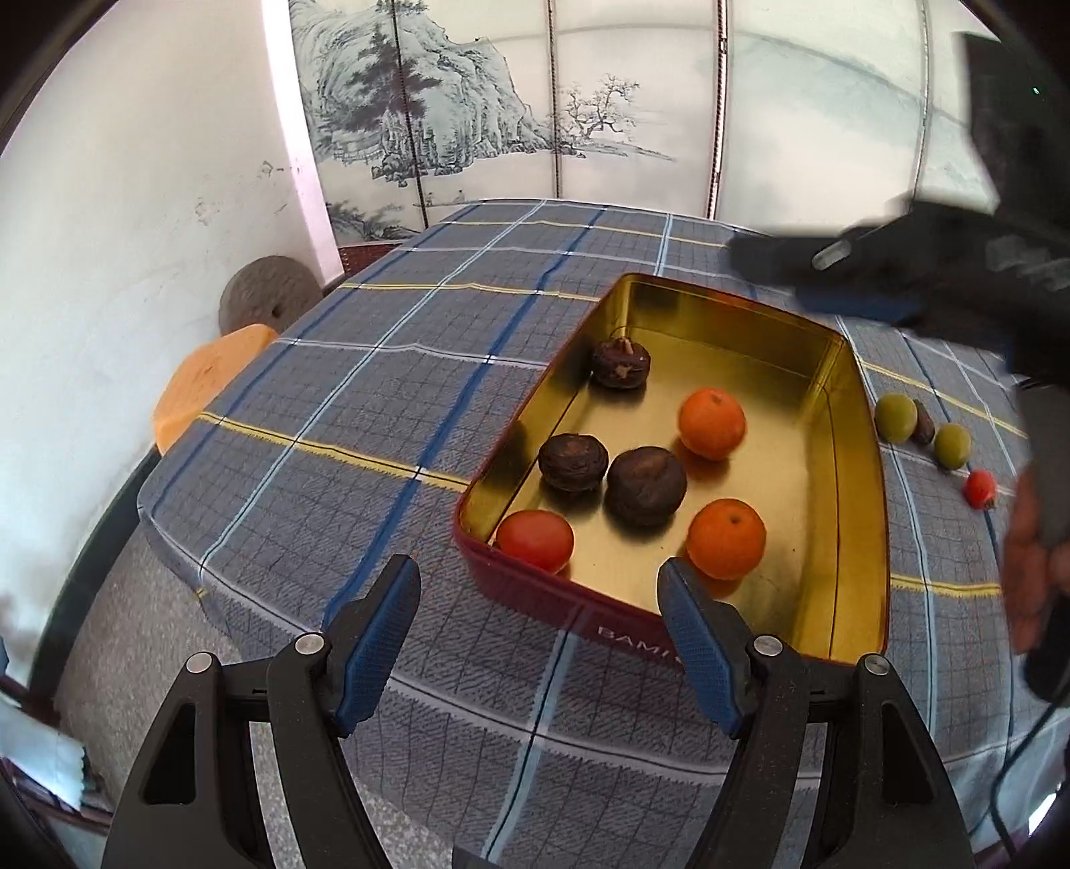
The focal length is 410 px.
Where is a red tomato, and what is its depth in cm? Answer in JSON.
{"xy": [540, 538], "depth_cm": 16.2}
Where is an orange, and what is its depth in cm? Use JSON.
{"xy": [726, 535], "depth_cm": 15.9}
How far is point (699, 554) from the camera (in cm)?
16.5
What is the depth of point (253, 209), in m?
1.079
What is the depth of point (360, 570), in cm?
18.6
